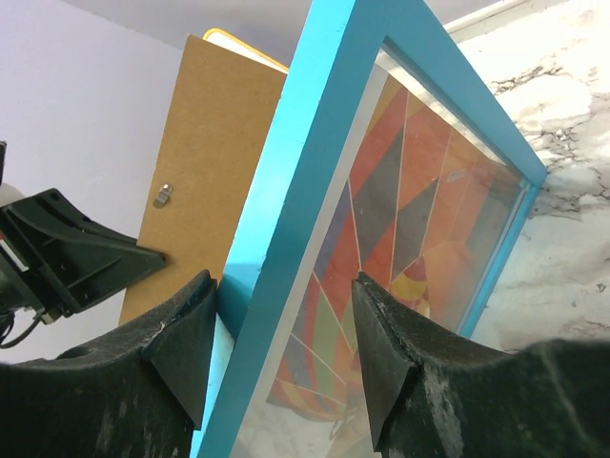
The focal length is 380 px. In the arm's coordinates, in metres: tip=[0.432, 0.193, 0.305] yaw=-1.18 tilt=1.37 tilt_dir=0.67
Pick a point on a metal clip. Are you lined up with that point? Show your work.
Metal clip: pixel (166, 190)
Spot straight below the gripper: (299, 281)
Gap right in the picture ≈ -0.160 m
Gap up in the picture ≈ 0.103 m
Picture right, in the arm's axes = (cos(yaw), sin(yaw)) = (cos(-1.18), sin(-1.18)) = (0.381, -0.925)
Picture up, in the arm's axes = (-sin(yaw), cos(yaw)) = (0.925, 0.381)
Move = gap right * picture right + gap up * picture up = -0.160 * (0.381, -0.925) + 0.103 * (0.925, 0.381) = (0.034, 0.187) m
Goal = tip + move = (0.432, 0.193) + (0.034, 0.187) = (0.466, 0.380) m
Length of the move = sqrt(0.034^2 + 0.187^2) = 0.190 m
Lined up (within 0.02 m)? 0.190 >= 0.02, so no
